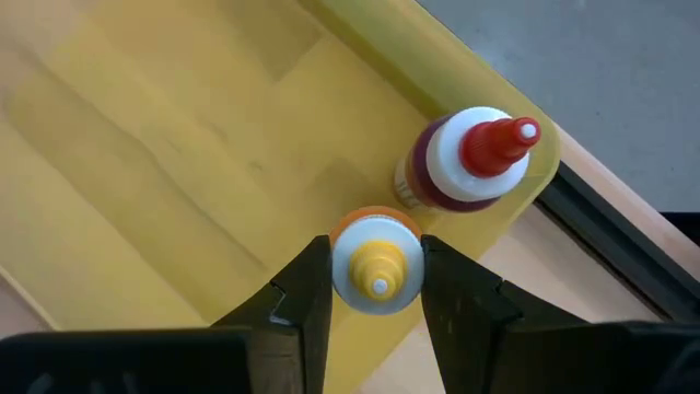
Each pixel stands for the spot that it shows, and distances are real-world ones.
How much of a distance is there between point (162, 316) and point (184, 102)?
123 millimetres

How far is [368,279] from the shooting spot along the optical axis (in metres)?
0.089

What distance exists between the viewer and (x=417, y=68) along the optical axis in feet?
0.580

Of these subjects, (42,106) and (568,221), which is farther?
(42,106)

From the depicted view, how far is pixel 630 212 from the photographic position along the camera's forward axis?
191 millimetres

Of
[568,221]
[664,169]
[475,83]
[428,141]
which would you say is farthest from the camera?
[664,169]

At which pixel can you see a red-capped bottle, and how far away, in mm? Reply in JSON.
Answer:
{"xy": [471, 162], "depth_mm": 103}

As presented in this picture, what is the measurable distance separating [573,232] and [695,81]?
4.231 feet

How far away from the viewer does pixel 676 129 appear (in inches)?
40.59

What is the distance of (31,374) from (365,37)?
0.623 ft

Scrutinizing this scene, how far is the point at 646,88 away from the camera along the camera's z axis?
104.3 cm

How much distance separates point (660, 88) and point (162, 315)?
54.55 inches

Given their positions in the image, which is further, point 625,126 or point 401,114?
point 625,126

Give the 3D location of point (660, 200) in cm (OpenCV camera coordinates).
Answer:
(90.4, 1.8, 101.6)

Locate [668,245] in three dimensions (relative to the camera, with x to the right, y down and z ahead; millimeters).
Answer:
(173, 28, 190)

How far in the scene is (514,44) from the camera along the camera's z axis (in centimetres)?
106.3

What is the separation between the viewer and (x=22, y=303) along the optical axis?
7.90 inches

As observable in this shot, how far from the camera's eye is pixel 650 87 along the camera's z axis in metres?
1.043
